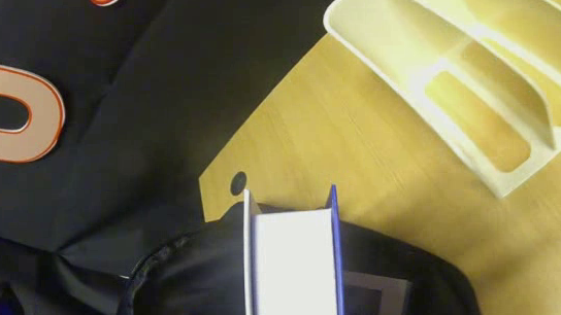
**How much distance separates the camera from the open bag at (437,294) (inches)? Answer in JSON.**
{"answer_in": 10.9}

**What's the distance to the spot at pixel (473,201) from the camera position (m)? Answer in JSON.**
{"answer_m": 0.323}

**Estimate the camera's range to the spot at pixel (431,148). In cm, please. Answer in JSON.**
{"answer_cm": 38.7}

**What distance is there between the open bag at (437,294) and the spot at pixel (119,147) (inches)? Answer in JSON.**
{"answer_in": 25.3}

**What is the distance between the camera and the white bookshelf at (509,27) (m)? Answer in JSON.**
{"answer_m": 0.315}

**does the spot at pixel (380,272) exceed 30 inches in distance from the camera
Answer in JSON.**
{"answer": false}

